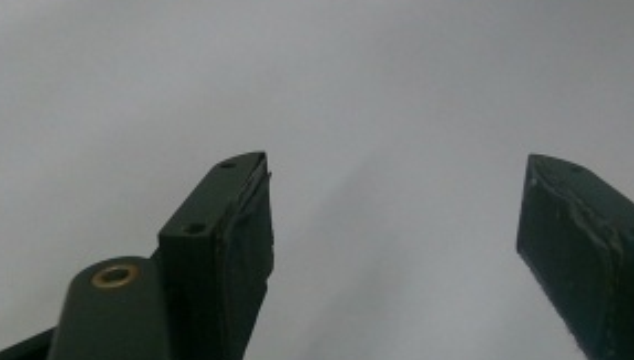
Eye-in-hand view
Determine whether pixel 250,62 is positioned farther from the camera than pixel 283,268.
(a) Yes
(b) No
(a)
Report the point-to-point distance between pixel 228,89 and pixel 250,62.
1.7 cm
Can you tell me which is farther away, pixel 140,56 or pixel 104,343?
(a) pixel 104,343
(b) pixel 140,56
(b)
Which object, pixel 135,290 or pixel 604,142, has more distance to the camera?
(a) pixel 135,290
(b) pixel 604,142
(b)
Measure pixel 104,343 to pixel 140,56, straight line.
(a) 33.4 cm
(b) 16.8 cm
(b)
